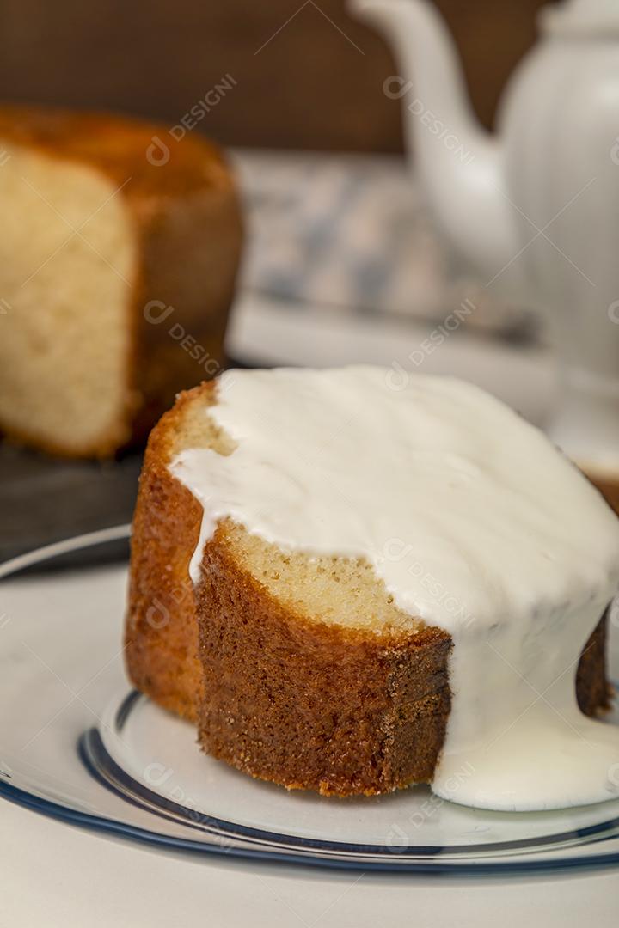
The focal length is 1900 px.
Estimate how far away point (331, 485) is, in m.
0.590
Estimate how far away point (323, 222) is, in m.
1.003
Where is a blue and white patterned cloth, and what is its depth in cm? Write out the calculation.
Position in the image: (353, 241)
Opposite edges: (242, 185), (532, 329)
Size in pixels = sqrt((532 - 242)^2 + (329 - 185)^2) = 324 px
Physical size ≈ 17.0 cm
Distance = focal length * physical size / size in pixels = 1900 * 17.0 / 324 = 99.7 cm
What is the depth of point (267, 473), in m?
0.591
